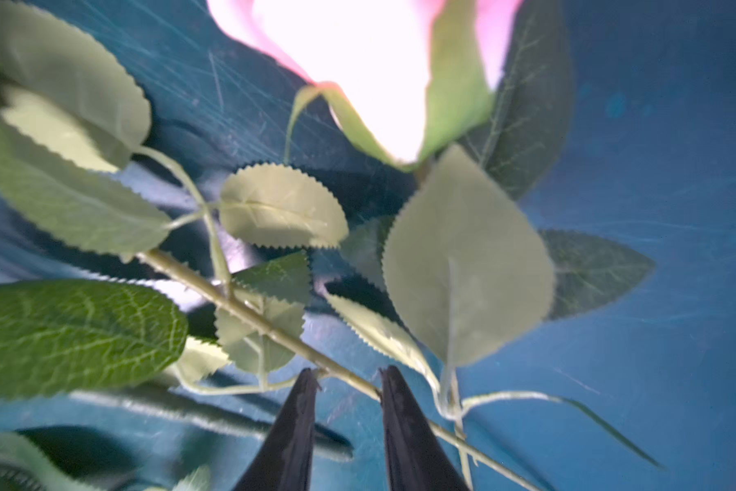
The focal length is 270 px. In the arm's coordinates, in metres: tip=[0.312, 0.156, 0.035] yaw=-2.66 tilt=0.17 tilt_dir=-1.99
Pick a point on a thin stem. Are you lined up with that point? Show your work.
Thin stem: pixel (216, 253)
Spot straight below the gripper: (347, 339)
Offset right in the image: about -0.045 m
Offset up in the image: about 0.043 m
Image right, in the arm's axes = (cos(yaw), sin(yaw)) = (cos(-2.66), sin(-2.66)) = (-0.886, -0.463)
Image up, in the arm's axes = (-sin(yaw), cos(yaw)) = (0.463, -0.886)
Move = offset right * image right + offset up * image up = -0.045 * (-0.886, -0.463) + 0.043 * (0.463, -0.886) = (0.060, -0.017) m
Goal = tip + move = (0.312, 0.156) + (0.060, -0.017) = (0.372, 0.139) m
Distance to move = sqrt(0.060^2 + (-0.017)^2) = 0.062 m
Lined up (within 0.02 m)? 0.062 >= 0.02, so no
